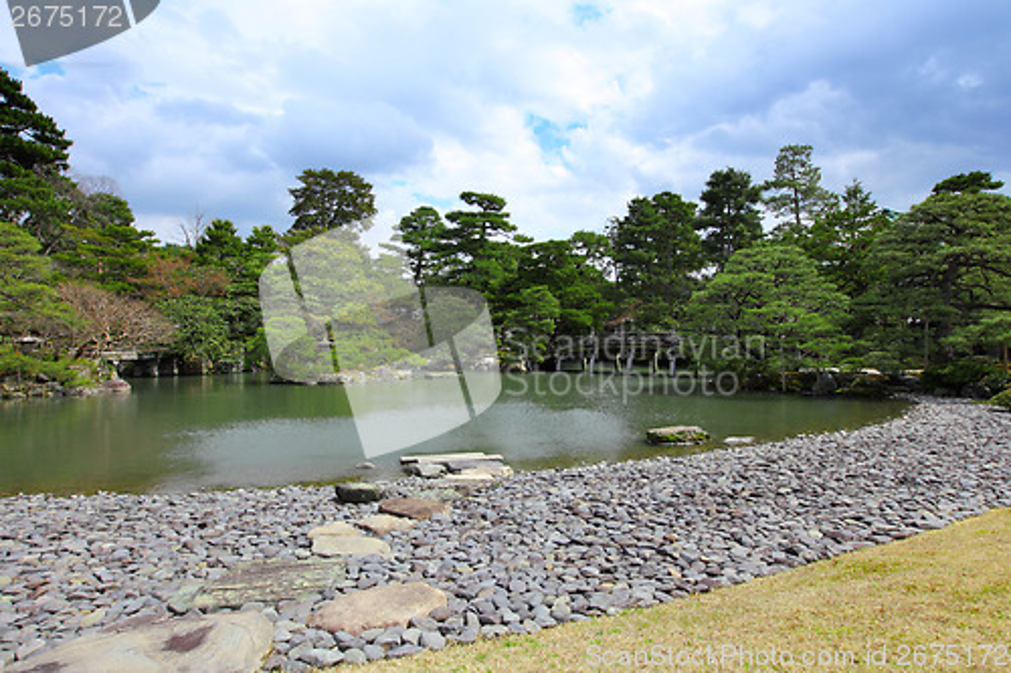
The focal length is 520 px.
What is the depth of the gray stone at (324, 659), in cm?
243.8
